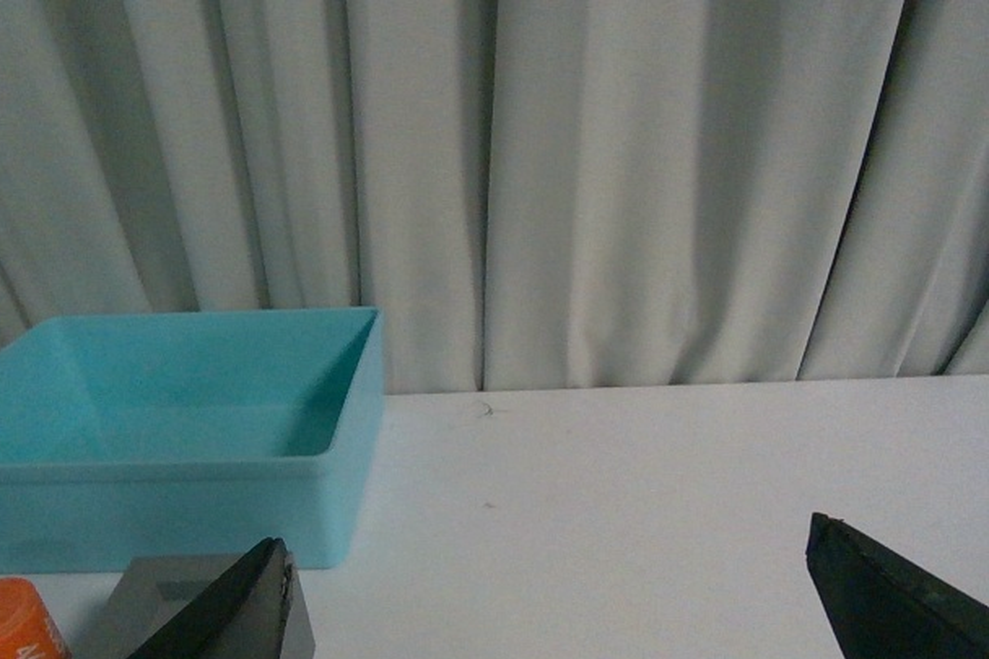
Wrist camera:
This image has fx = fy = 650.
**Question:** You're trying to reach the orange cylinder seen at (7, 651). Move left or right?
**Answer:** Left!

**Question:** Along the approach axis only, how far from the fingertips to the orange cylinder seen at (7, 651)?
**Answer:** Approximately 5.4 in.

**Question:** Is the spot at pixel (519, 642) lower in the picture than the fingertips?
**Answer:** Yes.

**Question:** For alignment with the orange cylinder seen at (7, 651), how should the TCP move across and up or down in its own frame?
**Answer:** Left by 9.4 in and down by 7.8 in.

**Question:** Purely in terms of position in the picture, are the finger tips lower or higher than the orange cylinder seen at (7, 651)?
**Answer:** Higher.

